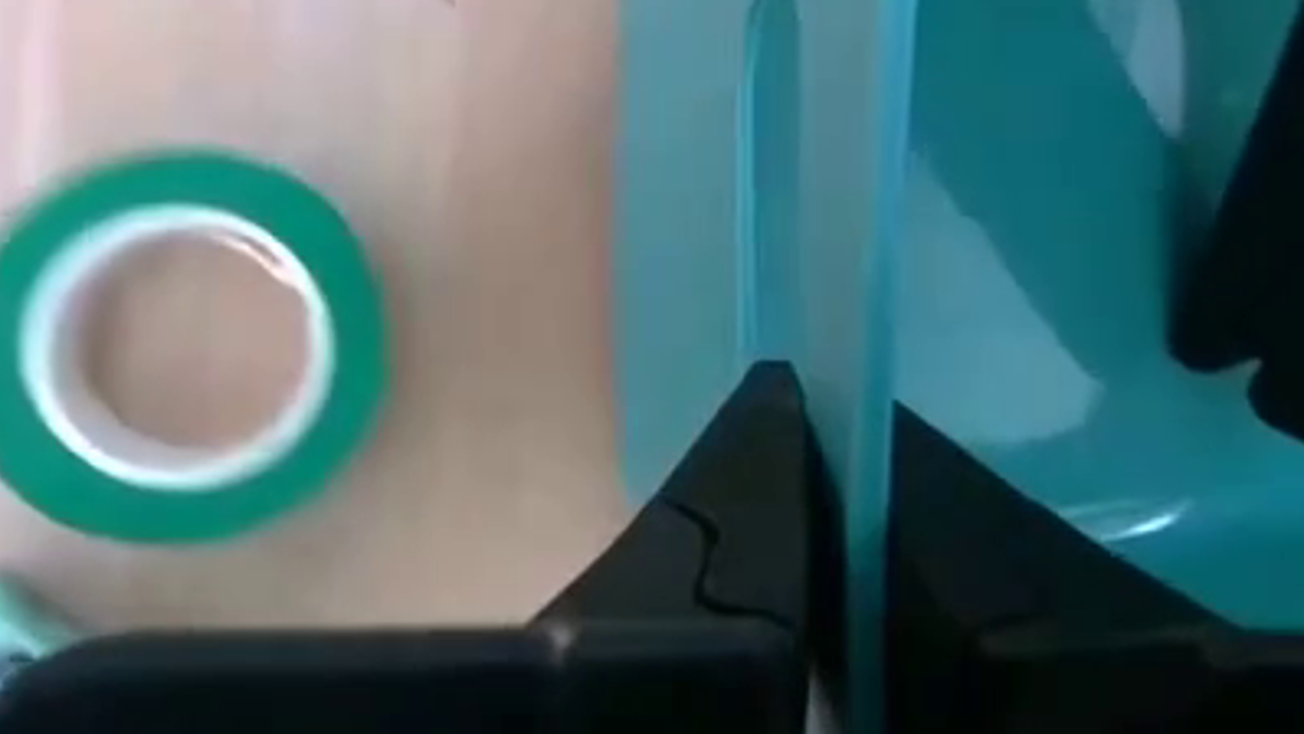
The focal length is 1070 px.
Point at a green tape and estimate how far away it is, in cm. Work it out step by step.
Location: (142, 493)
Endpoints: (138, 157), (202, 538)
Size in the image = √((202 − 138)² + (538 − 157)²) = 386 px
True size ≈ 5.9 cm
Distance = focal length × true size / size in the image = 1070 × 5.9 / 386 = 16.4 cm
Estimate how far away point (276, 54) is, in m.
0.19
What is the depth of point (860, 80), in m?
0.08
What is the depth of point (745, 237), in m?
0.12
